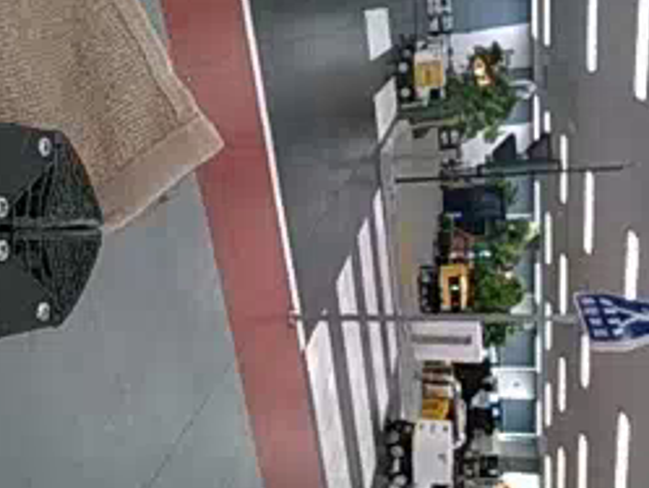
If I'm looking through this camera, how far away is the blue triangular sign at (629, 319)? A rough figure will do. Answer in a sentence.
The blue triangular sign at (629, 319) is at a depth of 278 cm.
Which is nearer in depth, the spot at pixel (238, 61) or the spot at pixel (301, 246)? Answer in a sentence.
Between the spot at pixel (238, 61) and the spot at pixel (301, 246), the one more in the foreground is the spot at pixel (238, 61).
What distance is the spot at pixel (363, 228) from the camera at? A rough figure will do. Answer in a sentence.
From where the picture was taken, the spot at pixel (363, 228) is about 558 cm away.
